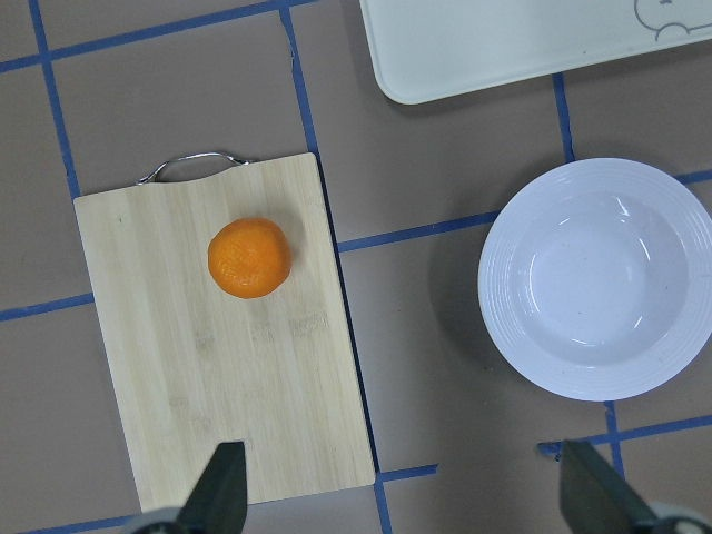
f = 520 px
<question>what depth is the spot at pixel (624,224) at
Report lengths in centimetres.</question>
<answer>I'd estimate 48.5 centimetres.</answer>
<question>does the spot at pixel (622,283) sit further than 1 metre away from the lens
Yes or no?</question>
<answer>no</answer>
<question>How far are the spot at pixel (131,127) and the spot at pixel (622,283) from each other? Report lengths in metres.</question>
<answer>I'd say 0.501 metres.</answer>
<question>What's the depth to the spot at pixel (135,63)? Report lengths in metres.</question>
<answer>0.501 metres or so.</answer>
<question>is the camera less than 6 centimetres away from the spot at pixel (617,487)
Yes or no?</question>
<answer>no</answer>
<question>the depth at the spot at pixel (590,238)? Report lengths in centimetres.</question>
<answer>Somewhere near 49.3 centimetres.</answer>
